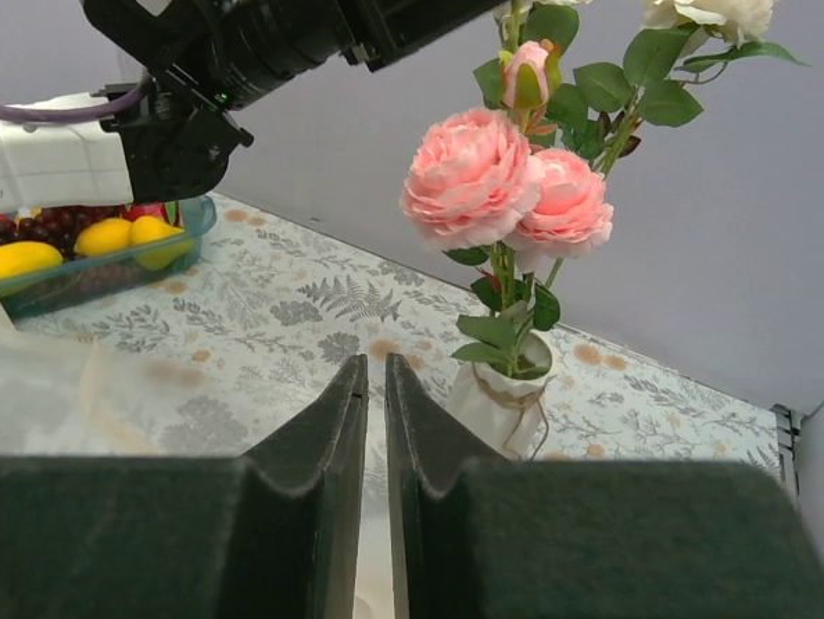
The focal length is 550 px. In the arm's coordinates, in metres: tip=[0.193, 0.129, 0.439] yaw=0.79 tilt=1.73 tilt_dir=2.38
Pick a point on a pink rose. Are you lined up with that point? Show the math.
Pink rose: at (468, 192)
Where the gripper would land if it went straight down: below the image
Offset right in the image ≈ 0.041 m
Offset up in the image ≈ 0.115 m
Image right, in the arm's axes = (cos(yaw), sin(yaw)) = (cos(0.79), sin(0.79)) = (0.704, 0.710)
Image up, in the arm's axes = (-sin(yaw), cos(yaw)) = (-0.710, 0.704)
Move = offset right × image right + offset up × image up = 0.041 × (0.704, 0.710) + 0.115 × (-0.710, 0.704) = (-0.053, 0.110) m
Goal = tip + move = (0.193, 0.129) + (-0.053, 0.110) = (0.140, 0.239) m
Length of the move = √((-0.053)² + 0.110²) = 0.122 m
Lined up (within 0.02 m)? 0.122 ≥ 0.02, so no
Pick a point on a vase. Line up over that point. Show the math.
Vase: at (498, 407)
Where the gripper would land if it went straight down: below the image
Offset right in the image ≈ 0.112 m
Offset up in the image ≈ 0.164 m
Image right, in the arm's axes = (cos(yaw), sin(yaw)) = (cos(0.79), sin(0.79)) = (0.704, 0.710)
Image up, in the arm's axes = (-sin(yaw), cos(yaw)) = (-0.710, 0.704)
Move = offset right × image right + offset up × image up = 0.112 × (0.704, 0.710) + 0.164 × (-0.710, 0.704) = (-0.038, 0.195) m
Goal = tip + move = (0.193, 0.129) + (-0.038, 0.195) = (0.155, 0.324) m
Length of the move = √((-0.038)² + 0.195²) = 0.199 m
Lined up already (within 0.02 m)? 0.199 ≥ 0.02, so no
